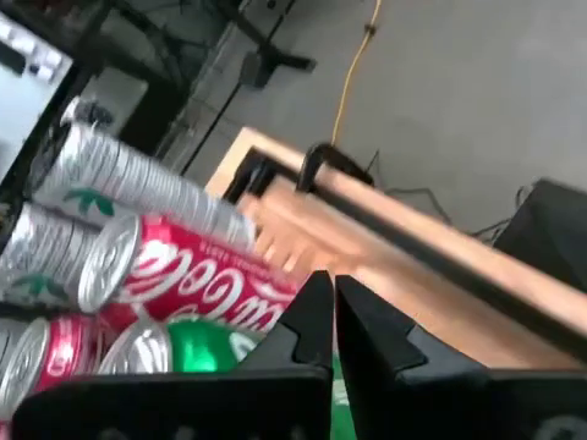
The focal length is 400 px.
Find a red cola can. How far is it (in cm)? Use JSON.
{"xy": [162, 273], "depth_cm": 19.1}
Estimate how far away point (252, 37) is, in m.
2.425
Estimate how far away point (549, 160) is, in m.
1.182
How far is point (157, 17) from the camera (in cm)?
293.2
